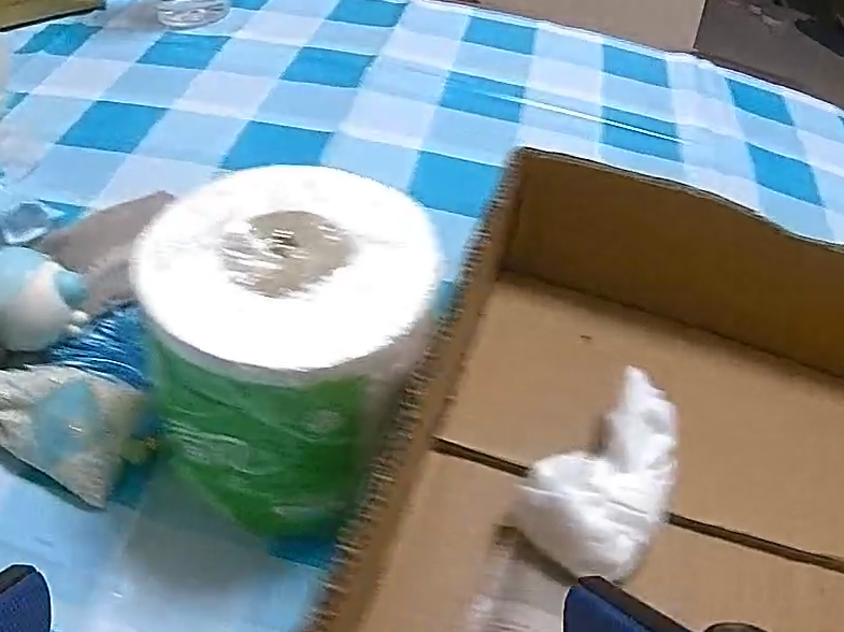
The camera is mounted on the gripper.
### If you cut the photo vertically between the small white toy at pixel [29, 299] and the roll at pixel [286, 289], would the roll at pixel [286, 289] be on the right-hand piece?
yes

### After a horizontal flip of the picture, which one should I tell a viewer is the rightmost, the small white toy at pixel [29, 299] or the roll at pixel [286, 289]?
the small white toy

